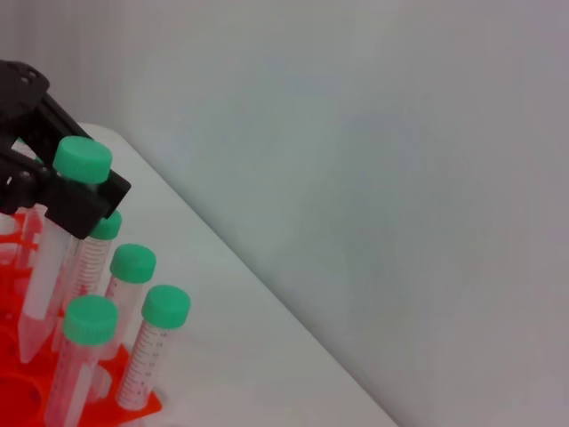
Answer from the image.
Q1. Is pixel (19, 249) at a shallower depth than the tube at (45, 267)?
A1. Nope.

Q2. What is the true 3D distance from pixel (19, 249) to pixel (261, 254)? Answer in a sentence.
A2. The direct distance between pixel (19, 249) and pixel (261, 254) works out to 25.6 cm.

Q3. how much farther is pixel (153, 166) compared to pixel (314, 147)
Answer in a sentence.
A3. The distance from the camera to pixel (153, 166) minus the distance to pixel (314, 147) comes out to 18.8 cm.

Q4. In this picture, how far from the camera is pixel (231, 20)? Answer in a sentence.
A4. The distance from the camera to pixel (231, 20) comes out to 56.3 cm.

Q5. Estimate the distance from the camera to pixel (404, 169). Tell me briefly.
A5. Measured from the camera, pixel (404, 169) is 43.8 cm away.

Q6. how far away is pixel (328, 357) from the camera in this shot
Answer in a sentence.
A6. The estimated depth of pixel (328, 357) from the camera is 49.3 cm.

